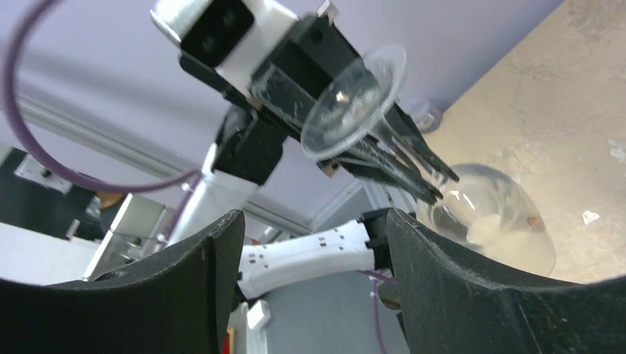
How much more must the gripper move forward for its fingers to be level with the disc at (355, 101)? Report lengths in centimeters. No need to be exact.
=> 5cm
Which way should I jog the tool to line it up with the disc at (355, 101), left or right?
=> Right
